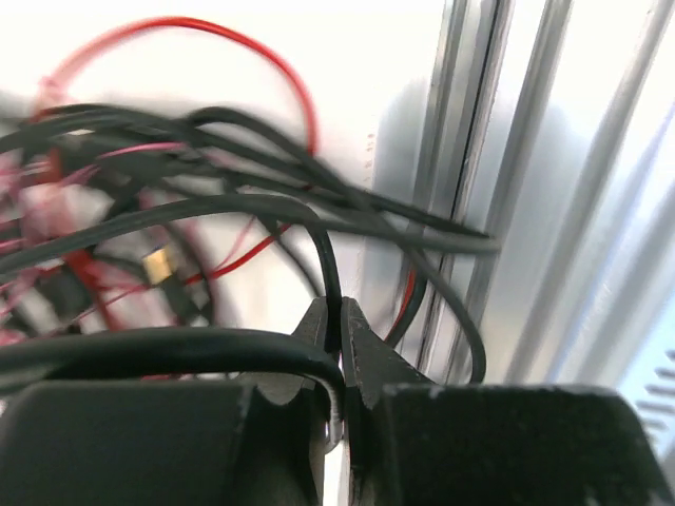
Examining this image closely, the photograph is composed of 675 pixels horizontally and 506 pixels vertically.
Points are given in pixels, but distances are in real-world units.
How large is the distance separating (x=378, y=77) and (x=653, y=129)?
97 mm

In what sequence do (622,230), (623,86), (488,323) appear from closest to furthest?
1. (623,86)
2. (622,230)
3. (488,323)

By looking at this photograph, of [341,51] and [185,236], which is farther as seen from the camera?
[185,236]

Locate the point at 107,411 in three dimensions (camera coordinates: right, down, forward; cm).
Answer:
(-1.9, 1.2, 3.3)

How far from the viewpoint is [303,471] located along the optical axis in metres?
0.063

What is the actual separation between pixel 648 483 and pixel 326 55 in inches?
6.04

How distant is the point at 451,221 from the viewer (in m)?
0.169

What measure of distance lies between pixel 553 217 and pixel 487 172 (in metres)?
0.032

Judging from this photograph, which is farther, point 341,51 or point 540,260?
point 540,260

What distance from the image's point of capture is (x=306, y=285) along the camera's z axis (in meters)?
0.203

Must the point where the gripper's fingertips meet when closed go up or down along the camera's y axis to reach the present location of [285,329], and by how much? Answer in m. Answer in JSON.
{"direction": "down", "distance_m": 0.020}

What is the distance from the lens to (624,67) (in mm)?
134

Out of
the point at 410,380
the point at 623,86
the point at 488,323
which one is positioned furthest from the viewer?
the point at 488,323

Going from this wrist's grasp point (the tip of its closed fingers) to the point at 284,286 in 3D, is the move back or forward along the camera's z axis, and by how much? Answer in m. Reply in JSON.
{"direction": "forward", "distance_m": 0.057}

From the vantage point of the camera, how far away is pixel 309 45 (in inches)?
5.88

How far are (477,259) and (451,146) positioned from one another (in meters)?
0.051

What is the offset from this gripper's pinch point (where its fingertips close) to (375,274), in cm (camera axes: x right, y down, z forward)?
(1.9, -1.0, 4.5)

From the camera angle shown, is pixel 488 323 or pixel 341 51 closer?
pixel 341 51

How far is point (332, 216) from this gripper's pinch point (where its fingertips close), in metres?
0.043

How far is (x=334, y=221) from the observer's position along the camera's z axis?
6.66 inches

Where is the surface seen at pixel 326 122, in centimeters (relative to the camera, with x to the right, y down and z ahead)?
(-0.5, -5.4, 16.2)

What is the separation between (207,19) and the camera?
151 mm

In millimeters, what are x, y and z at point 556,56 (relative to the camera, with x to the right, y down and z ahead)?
(72, -68, 136)

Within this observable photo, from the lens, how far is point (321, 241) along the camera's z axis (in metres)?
0.163

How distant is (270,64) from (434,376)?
0.548 feet

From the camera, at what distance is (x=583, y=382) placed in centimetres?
19.9

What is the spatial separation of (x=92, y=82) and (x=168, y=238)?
0.072 meters
